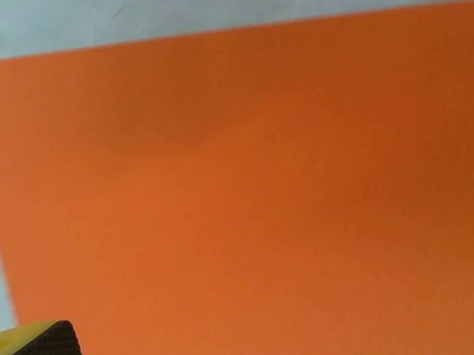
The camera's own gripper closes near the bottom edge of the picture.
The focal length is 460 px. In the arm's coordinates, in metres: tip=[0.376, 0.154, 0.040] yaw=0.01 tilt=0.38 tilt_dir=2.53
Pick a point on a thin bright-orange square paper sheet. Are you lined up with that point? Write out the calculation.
Thin bright-orange square paper sheet: at (312, 216)
Spot straight below the gripper: (336, 277)
Offset right in the picture ~ -0.007 m
Offset up in the picture ~ 0.016 m
Picture right, in the arm's axes = (cos(yaw), sin(yaw)) = (cos(0.01), sin(0.01)) = (1.000, 0.010)
Picture up, in the arm's axes = (-sin(yaw), cos(yaw)) = (-0.010, 1.000)
Move = offset right * picture right + offset up * picture up = -0.007 * (1.000, 0.010) + 0.016 * (-0.010, 1.000) = (-0.007, 0.016) m
Target = tip + move = (0.376, 0.154) + (-0.007, 0.016) = (0.369, 0.170) m
Length of the move = sqrt((-0.007)**2 + 0.016**2) = 0.017 m
Lined up (within 0.02 m)? 0.017 < 0.02, so yes
